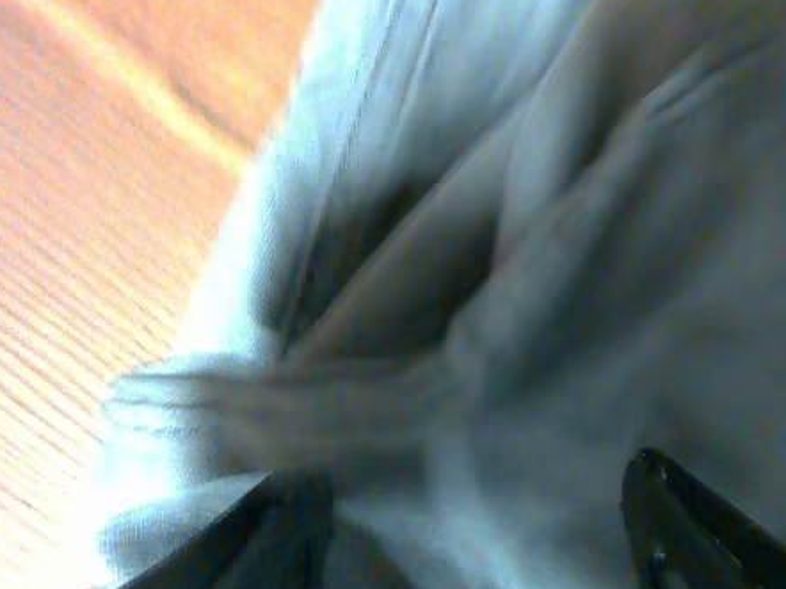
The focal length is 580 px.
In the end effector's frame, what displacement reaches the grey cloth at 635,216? Right: 1.3 in, up: 1.2 in and forward: 1.7 in.
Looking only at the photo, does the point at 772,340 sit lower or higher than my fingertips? Higher.
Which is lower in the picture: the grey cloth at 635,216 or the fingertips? The fingertips.
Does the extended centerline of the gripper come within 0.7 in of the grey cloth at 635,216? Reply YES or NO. NO.
